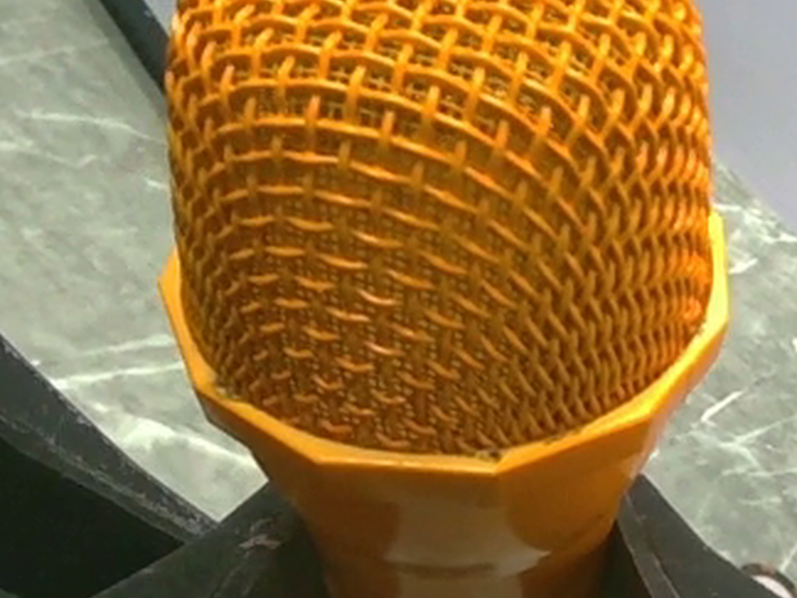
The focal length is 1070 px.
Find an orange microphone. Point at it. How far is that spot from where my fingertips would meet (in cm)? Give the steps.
Where the fingertips would meet: at (469, 484), depth ≈ 14.9 cm
Orange microphone: at (444, 281), depth ≈ 8.0 cm
Forward = object depth − fingertip depth = 8.0 − 14.9 = -6.9 cm
Right of the fingertips ≈ 0.1 cm
Down from the fingertips ≈ -2.4 cm
Straight-line distance = √(forward² + right² + down²) = √((-6.9)² + 0.1² + (-2.4)²) = 7.3 cm
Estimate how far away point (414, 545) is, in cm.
9.8
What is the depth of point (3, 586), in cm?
12.7
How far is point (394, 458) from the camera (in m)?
0.09
